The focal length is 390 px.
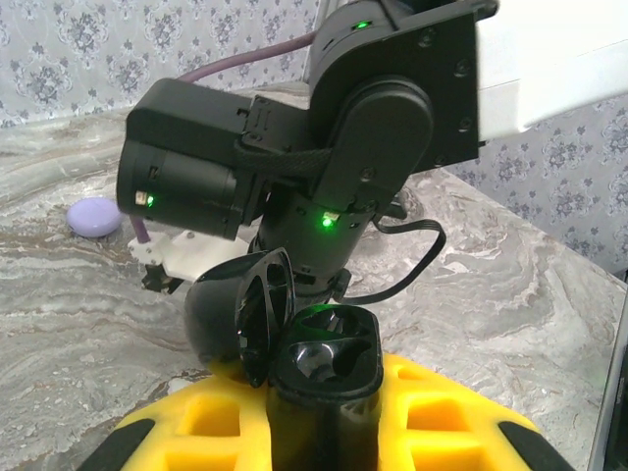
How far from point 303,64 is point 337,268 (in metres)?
0.77

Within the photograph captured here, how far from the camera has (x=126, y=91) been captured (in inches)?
23.47

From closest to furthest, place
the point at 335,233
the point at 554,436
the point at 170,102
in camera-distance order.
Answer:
the point at 170,102 < the point at 335,233 < the point at 554,436

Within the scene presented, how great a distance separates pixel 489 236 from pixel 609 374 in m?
0.23

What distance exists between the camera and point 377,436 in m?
0.07

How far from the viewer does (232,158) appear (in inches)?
6.95

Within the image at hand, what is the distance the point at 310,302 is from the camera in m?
0.23

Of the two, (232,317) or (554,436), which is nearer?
(232,317)

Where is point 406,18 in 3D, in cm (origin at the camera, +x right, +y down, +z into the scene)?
(3.2, -7.8, 13.7)

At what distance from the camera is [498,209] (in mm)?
651

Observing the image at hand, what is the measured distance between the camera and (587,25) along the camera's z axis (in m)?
0.13

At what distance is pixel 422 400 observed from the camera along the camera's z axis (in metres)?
0.07

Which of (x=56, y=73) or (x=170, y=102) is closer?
(x=170, y=102)

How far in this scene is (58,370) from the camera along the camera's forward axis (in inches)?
11.37

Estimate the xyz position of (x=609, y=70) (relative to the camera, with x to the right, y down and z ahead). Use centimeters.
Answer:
(11.1, -6.3, 14.5)

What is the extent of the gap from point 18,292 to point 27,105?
314mm

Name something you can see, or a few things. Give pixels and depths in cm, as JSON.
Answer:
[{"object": "open charging case", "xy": [324, 355], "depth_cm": 7.8}]

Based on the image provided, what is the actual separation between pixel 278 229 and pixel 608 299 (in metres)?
0.56
